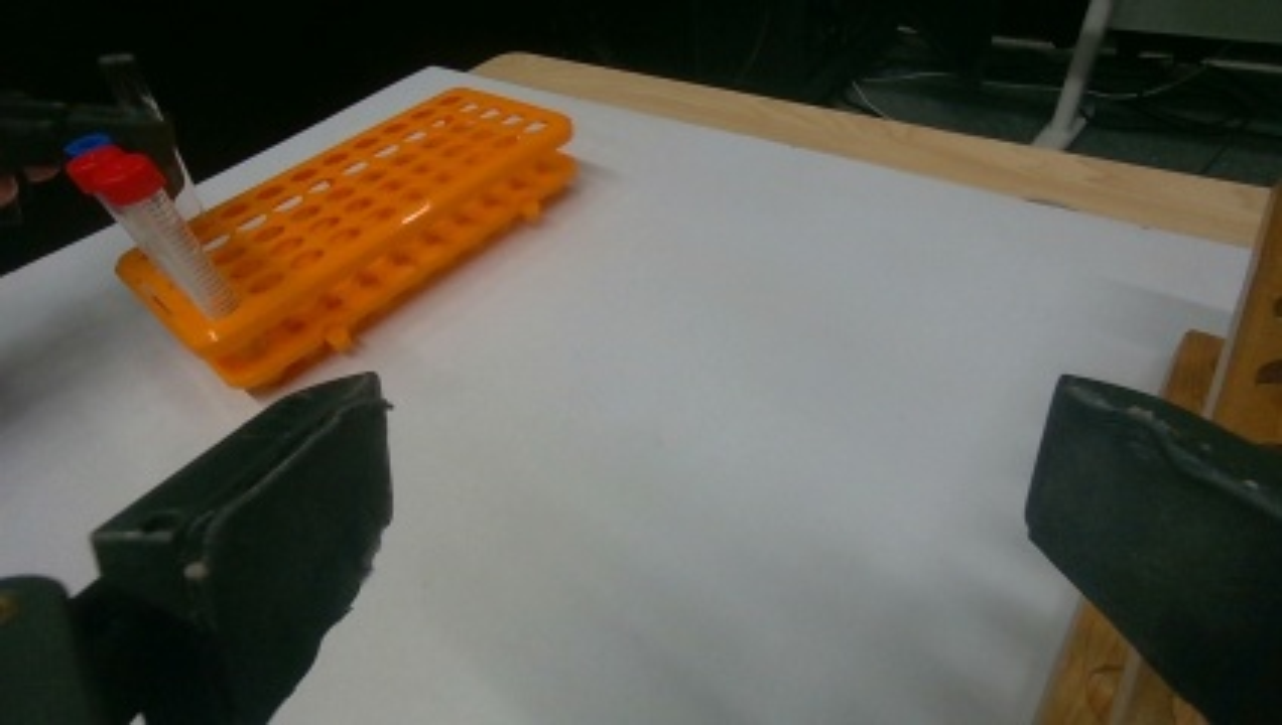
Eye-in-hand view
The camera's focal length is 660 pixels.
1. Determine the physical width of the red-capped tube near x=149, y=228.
0.023 m
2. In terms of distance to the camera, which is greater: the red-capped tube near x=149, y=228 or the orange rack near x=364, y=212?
The orange rack
